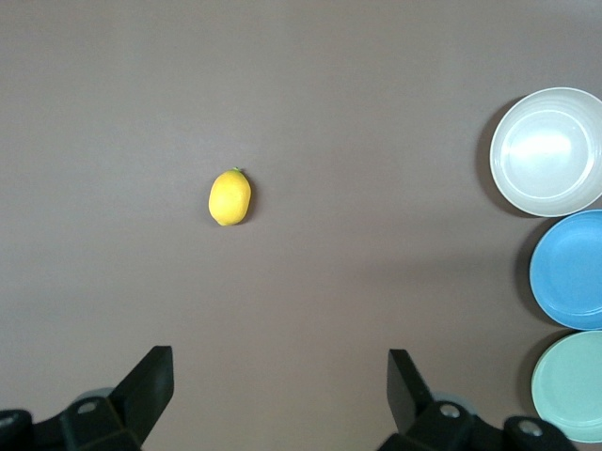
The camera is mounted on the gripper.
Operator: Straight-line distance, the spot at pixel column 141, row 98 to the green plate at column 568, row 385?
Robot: about 86.7 centimetres
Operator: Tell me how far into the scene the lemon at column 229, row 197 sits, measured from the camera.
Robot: about 55.7 centimetres
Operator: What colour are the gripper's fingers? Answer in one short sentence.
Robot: The gripper's fingers are black.
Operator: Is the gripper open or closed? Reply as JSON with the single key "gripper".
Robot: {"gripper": "open"}
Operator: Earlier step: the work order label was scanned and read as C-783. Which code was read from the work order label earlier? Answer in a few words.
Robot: Code C-783
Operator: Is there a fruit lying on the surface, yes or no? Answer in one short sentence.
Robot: Yes, there is a fruit on the surface.
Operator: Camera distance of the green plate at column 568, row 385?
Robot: about 61.8 centimetres
